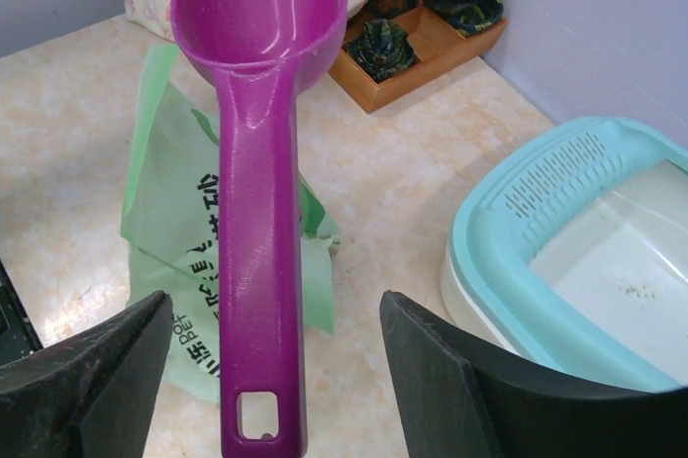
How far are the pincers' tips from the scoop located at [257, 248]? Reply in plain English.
The straight-line distance between the gripper tips and the scoop located at [257, 248] is 4.1 centimetres.

